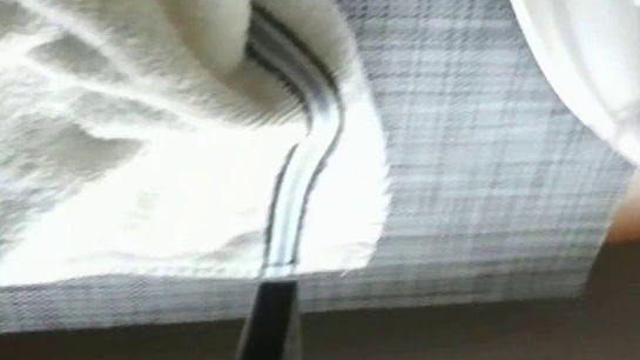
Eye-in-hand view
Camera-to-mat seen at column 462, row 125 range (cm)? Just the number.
37.9
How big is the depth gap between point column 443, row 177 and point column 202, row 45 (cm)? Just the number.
11.3
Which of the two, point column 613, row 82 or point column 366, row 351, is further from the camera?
point column 366, row 351
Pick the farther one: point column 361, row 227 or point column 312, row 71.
point column 361, row 227
